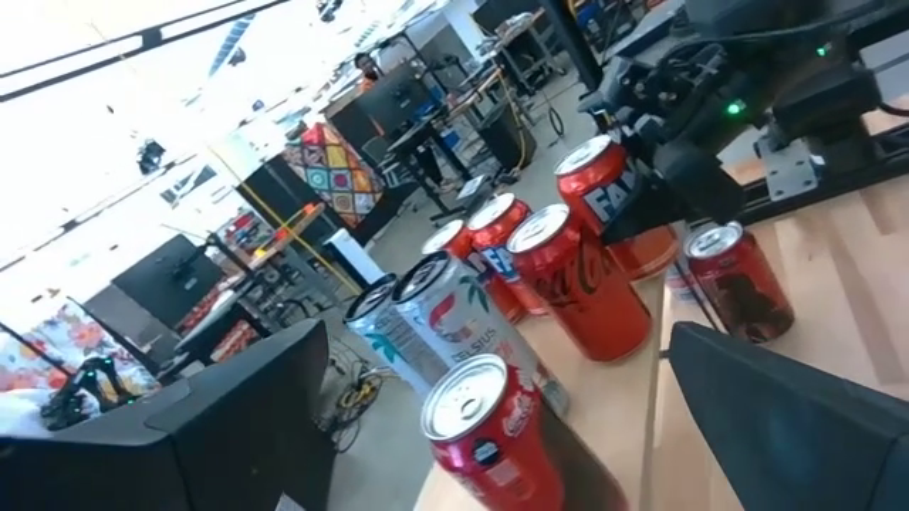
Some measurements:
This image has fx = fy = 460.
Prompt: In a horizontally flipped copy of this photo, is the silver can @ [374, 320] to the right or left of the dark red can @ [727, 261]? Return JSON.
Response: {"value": "right"}

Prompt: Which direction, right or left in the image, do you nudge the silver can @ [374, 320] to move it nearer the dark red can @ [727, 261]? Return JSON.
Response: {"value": "right"}

